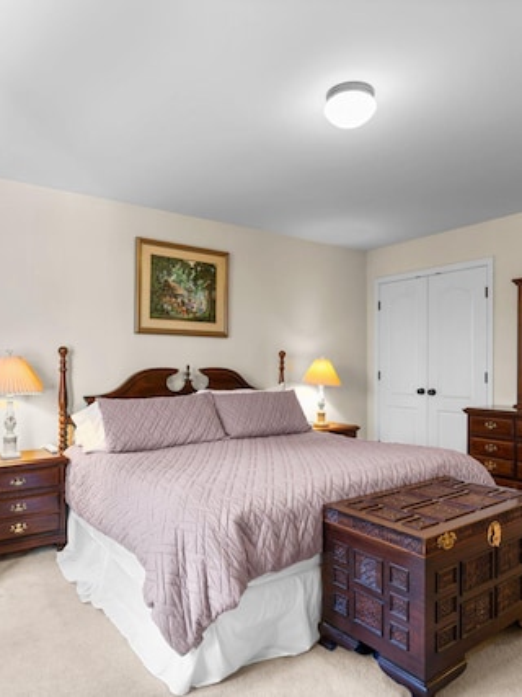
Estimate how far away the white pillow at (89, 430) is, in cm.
328.5
